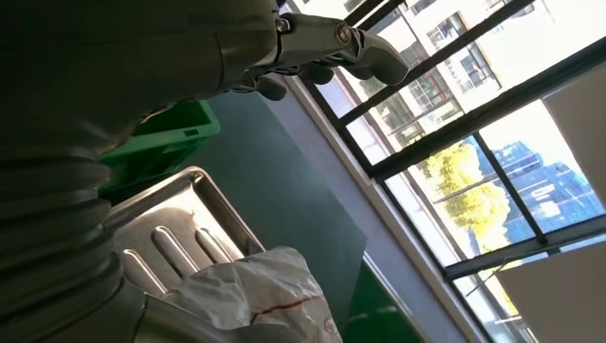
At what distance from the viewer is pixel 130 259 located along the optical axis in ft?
0.842

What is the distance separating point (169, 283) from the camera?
0.271 metres

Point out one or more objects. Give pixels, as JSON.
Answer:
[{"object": "package", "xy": [258, 296]}]
